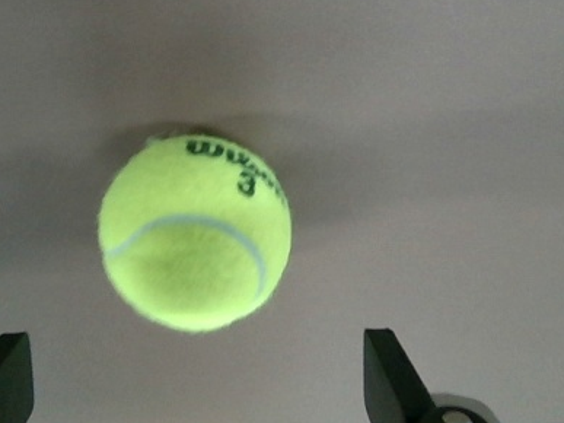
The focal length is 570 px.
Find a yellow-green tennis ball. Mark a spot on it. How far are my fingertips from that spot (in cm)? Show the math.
Where the fingertips would meet: pixel (198, 340), depth ≈ 16.4 cm
Yellow-green tennis ball: pixel (194, 216), depth ≈ 17.9 cm
Ahead = object depth − fingertip depth = 17.9 − 16.4 = 1.5 cm
Right of the fingertips ≈ -0.2 cm
Down from the fingertips ≈ -3.4 cm
Total distance = √(ahead² + right² + down²) = √(1.5² + (-0.2)² + (-3.4)²) = 3.7 cm
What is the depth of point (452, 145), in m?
0.227
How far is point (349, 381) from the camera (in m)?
0.283
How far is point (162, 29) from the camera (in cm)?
20.4
